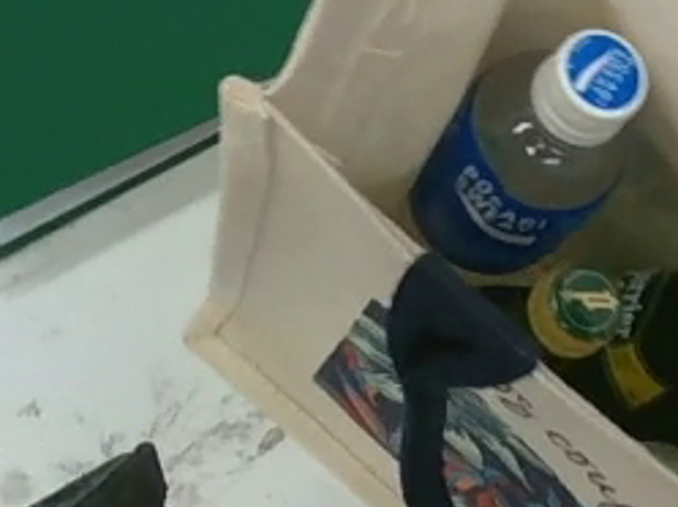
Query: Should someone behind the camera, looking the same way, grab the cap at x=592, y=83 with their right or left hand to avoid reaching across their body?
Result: right
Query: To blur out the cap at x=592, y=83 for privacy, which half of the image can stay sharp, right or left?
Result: left
